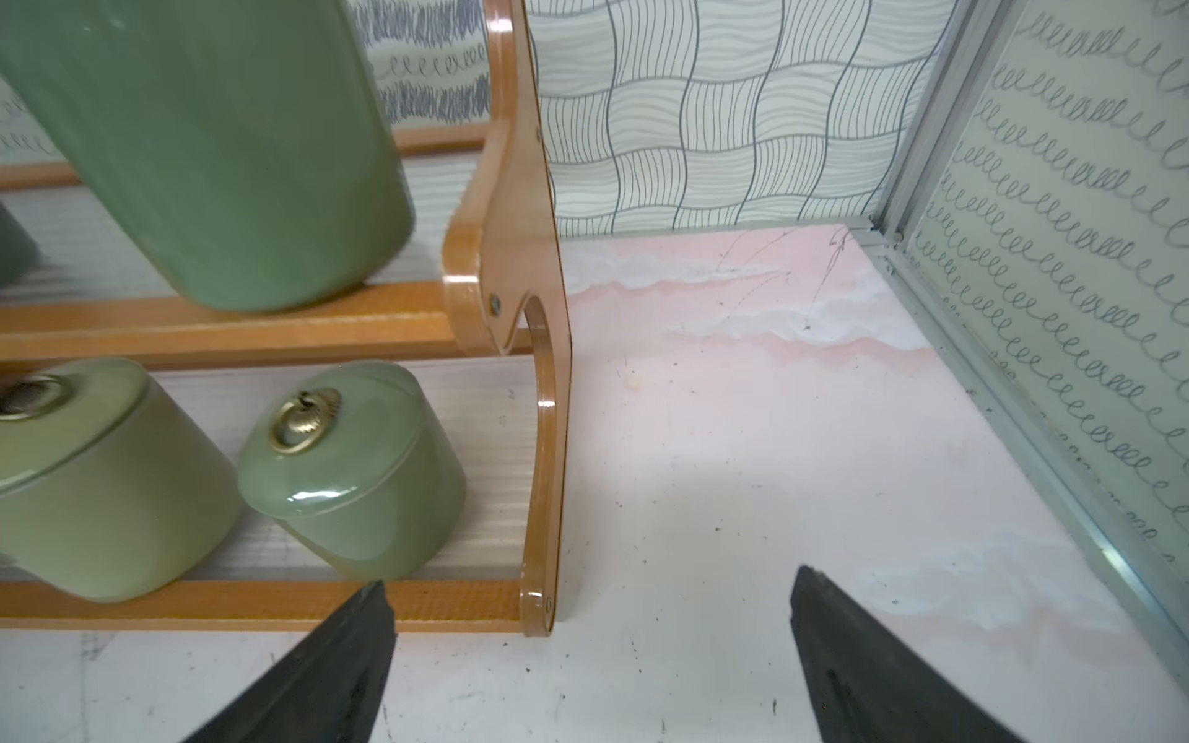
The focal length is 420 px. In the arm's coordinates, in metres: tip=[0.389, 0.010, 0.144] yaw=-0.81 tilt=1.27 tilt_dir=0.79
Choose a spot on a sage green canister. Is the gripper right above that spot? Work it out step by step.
Sage green canister: pixel (348, 462)
Going straight down, the gripper lands at: (611, 712)
Gap right in the picture ≈ -0.095 m
Gap up in the picture ≈ 0.054 m
Picture right, in the arm's axes = (cos(yaw), sin(yaw)) = (cos(-0.81), sin(-0.81)) = (0.689, -0.724)
Picture up, in the arm's axes = (-sin(yaw), cos(yaw)) = (0.724, 0.689)
Move = gap right × picture right + gap up × picture up = -0.095 × (0.689, -0.724) + 0.054 × (0.724, 0.689) = (-0.026, 0.106) m
New position = tip + move = (0.389, 0.010) + (-0.026, 0.106) = (0.363, 0.116) m
Distance to move = √((-0.026)² + 0.106²) = 0.109 m
Lined up (within 0.02 m)? 0.109 ≥ 0.02, so no
